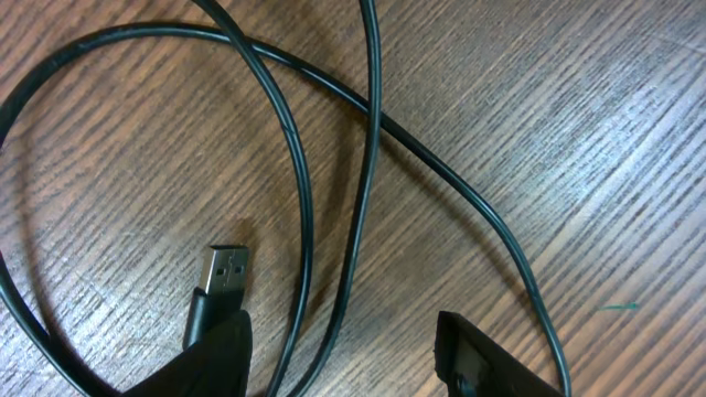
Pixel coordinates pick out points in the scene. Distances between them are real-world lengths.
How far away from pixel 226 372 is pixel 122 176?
0.06 meters

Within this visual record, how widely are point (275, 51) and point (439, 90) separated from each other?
49mm

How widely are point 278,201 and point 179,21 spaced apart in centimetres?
5.6

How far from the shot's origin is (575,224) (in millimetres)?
117

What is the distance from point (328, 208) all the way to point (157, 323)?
0.06 metres

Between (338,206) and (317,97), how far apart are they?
0.03m

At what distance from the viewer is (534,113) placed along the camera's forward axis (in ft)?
0.36

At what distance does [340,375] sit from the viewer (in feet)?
0.38

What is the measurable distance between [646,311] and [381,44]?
129mm

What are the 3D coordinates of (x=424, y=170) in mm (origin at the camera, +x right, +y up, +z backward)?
(23, 8, -109)

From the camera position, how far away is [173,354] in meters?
0.11

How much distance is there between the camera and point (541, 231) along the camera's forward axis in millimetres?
116

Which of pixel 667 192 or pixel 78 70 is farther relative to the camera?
pixel 667 192

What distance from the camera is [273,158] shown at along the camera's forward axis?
10.4 cm

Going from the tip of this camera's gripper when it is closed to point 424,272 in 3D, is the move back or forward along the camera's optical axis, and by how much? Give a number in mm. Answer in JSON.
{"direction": "forward", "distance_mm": 19}

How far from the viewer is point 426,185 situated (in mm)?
110

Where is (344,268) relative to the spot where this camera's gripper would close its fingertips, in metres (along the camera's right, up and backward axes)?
(-0.001, 0.014, -0.012)

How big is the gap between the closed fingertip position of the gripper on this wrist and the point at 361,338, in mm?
22

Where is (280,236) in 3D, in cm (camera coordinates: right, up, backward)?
(-2.0, -1.2, -10.7)

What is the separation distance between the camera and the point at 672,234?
122mm

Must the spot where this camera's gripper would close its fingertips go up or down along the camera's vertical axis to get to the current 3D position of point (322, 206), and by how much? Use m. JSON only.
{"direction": "up", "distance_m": 0.032}

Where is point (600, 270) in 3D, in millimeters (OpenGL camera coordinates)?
(85, -25, -120)

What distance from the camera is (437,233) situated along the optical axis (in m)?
0.11

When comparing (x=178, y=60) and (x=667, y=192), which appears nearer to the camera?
(x=178, y=60)
